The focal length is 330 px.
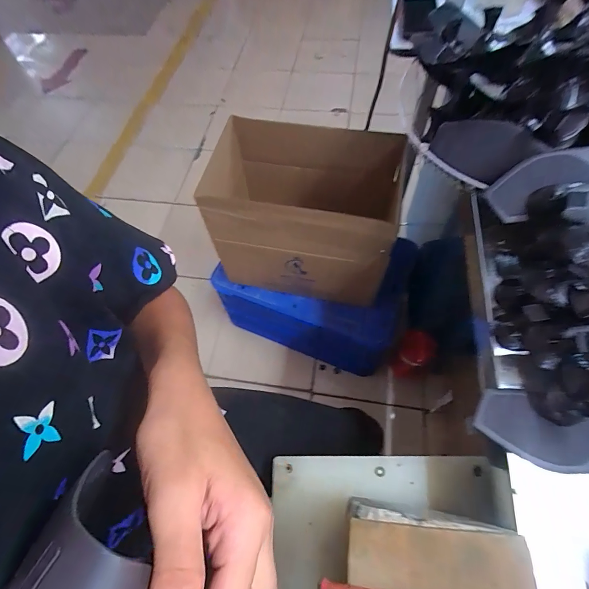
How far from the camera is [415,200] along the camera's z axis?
49.26 inches

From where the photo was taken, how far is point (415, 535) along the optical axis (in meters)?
0.288

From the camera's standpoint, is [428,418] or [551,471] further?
[428,418]

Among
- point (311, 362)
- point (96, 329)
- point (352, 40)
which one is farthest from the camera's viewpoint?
point (352, 40)

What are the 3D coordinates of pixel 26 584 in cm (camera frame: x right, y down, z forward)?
(-10.0, 10.9, 12.4)

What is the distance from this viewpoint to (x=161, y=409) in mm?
183

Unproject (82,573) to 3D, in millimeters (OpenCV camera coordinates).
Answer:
(-80, 105, 124)

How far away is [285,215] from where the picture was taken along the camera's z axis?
0.690m

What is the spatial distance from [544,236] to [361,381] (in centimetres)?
85.1

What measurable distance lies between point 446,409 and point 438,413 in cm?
2.8

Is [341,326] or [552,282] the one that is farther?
[341,326]

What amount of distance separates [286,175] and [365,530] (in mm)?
872

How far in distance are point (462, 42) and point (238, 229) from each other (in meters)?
0.521

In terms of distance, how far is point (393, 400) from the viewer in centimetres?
111.7

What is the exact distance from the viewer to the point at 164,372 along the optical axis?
0.692 ft

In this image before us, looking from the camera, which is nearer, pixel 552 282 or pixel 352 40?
pixel 552 282

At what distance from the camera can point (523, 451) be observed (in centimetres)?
34.2

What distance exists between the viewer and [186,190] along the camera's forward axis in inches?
77.61

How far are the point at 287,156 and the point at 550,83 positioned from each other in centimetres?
61.7

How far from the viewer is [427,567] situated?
27.5cm

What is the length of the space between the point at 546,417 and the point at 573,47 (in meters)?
0.400

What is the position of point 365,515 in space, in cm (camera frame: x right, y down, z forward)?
(6.5, 20.0, 30.0)

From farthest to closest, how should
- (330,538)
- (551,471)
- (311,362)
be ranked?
1. (311,362)
2. (330,538)
3. (551,471)
